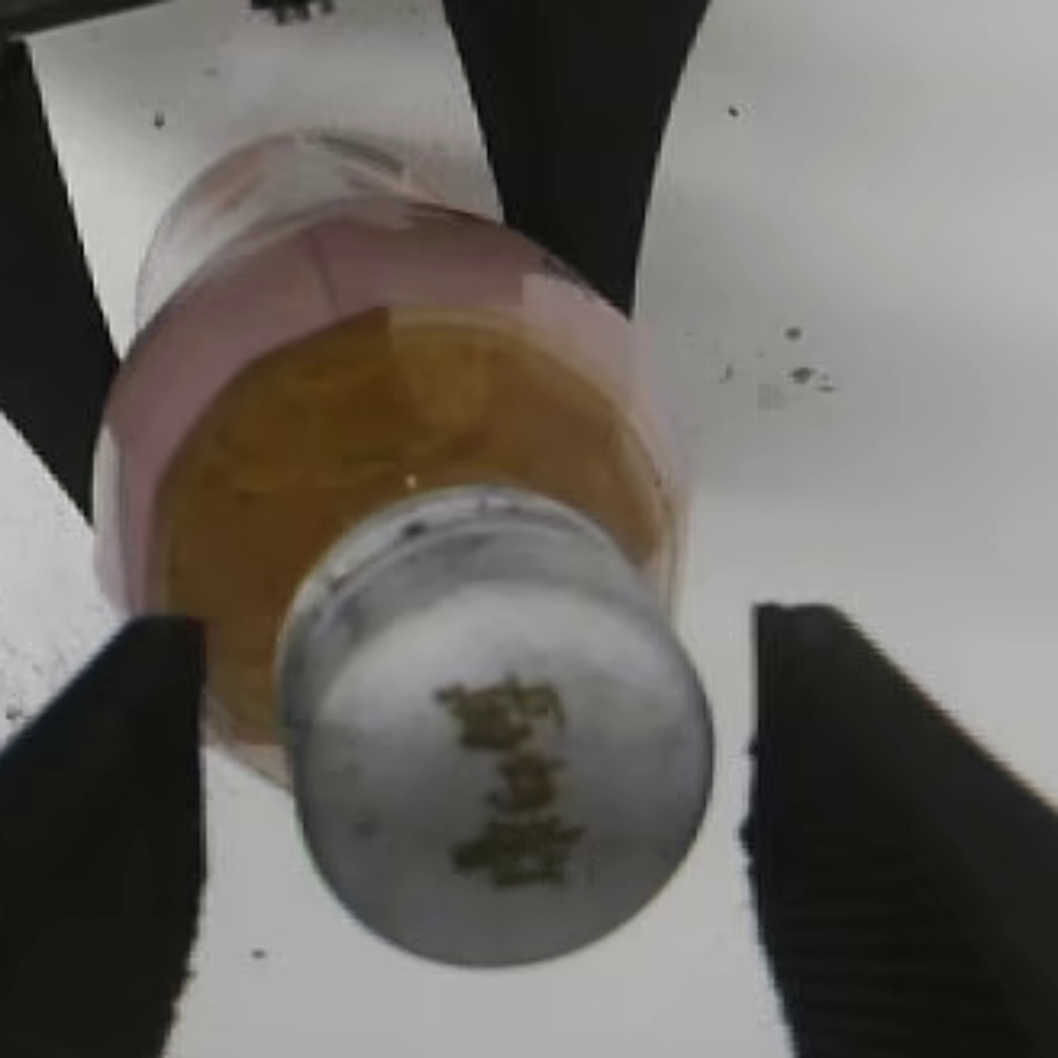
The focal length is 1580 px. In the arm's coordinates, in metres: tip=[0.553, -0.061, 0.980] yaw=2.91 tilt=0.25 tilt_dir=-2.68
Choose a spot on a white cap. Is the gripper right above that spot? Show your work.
White cap: at (498, 730)
Where the gripper would land: (490, 732)
Offset right in the picture ≈ -0.001 m
Offset up in the picture ≈ 0.006 m
Picture right, in the arm's axes = (cos(yaw), sin(yaw)) = (cos(2.91), sin(2.91)) = (-0.973, 0.230)
Picture up, in the arm's axes = (-sin(yaw), cos(yaw)) = (-0.230, -0.973)
Move = offset right × picture right + offset up × picture up = -0.001 × (-0.973, 0.230) + 0.006 × (-0.230, -0.973) = (0.000, -0.006) m
Target = tip + move = (0.553, -0.061) + (0.000, -0.006) = (0.553, -0.067) m
Length of the move = √(0.000² + (-0.006)²) = 0.006 m
Lined up (within 0.02 m)? 0.006 < 0.02, so yes
